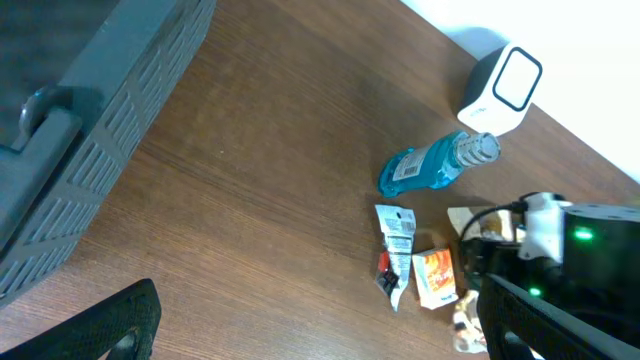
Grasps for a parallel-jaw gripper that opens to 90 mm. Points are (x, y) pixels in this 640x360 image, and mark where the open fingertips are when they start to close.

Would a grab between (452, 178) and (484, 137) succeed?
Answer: Yes

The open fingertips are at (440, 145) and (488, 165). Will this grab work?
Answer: Yes

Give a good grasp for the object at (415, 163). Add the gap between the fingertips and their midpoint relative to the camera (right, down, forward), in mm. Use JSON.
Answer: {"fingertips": [[454, 126], [482, 168]], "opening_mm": 56, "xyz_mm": [160, -36, 350]}

